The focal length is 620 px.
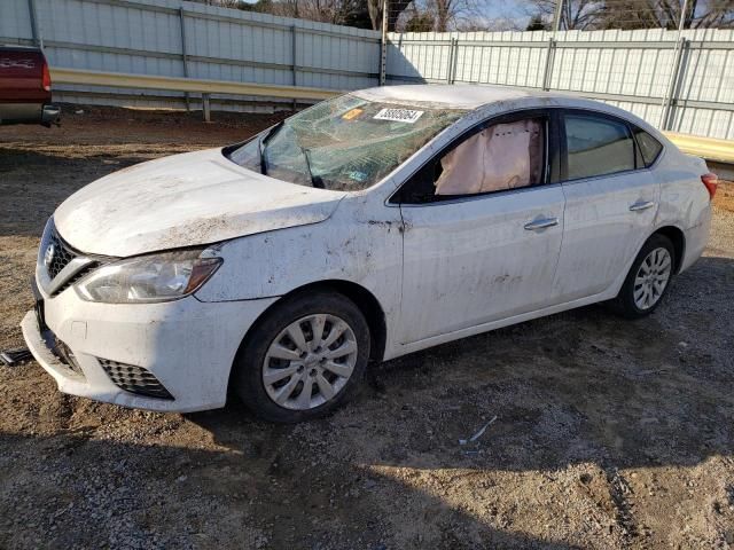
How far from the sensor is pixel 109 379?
111 inches

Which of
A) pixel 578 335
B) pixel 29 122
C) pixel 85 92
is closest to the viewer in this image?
pixel 578 335

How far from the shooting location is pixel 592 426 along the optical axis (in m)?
3.43

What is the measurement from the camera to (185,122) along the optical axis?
14.8m

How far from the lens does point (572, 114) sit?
4.11 metres

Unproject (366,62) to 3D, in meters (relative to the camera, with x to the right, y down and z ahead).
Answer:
(-0.02, -6.30, 18.44)

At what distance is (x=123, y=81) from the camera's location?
45.7 feet

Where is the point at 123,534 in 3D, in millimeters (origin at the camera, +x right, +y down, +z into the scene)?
(-962, 1025, 2457)

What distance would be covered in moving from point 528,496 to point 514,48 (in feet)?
46.1

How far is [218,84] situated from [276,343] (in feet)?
44.3

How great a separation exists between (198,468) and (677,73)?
12.4 m

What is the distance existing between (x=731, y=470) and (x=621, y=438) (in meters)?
0.53

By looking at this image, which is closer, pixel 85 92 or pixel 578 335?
pixel 578 335

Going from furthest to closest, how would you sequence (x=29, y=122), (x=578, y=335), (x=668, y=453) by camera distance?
(x=29, y=122)
(x=578, y=335)
(x=668, y=453)

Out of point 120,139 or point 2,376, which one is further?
point 120,139

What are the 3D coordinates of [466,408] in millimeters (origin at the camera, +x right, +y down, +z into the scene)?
(560, 754, 3516)

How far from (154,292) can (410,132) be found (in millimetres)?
1750

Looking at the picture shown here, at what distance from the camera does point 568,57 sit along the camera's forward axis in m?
13.9

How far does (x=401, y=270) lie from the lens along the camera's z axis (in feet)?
10.7

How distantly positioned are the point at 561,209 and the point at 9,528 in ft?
10.8

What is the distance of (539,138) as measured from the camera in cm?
396

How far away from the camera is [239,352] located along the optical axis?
293 cm
